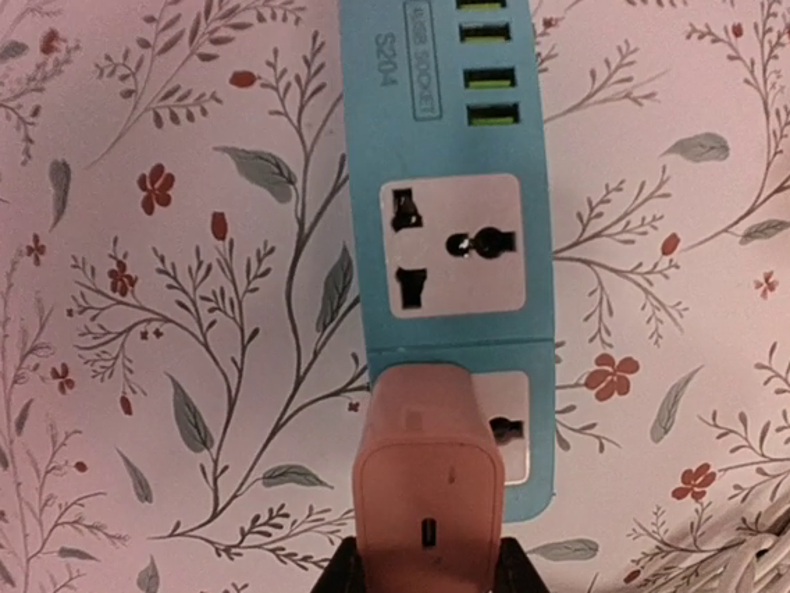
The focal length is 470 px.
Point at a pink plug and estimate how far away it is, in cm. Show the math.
Location: (430, 504)
Endpoints: (352, 486), (504, 486)
Apparent span = 504 - 352 = 152 px
Actual span ≈ 2.7 cm
Depth = focal length × actual span / apparent span = 470 × 2.7 / 152 = 8.3 cm
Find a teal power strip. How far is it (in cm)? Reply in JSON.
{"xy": [447, 198], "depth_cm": 11.1}
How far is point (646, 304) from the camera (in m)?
0.146
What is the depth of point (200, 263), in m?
0.147
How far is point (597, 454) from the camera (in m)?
0.157
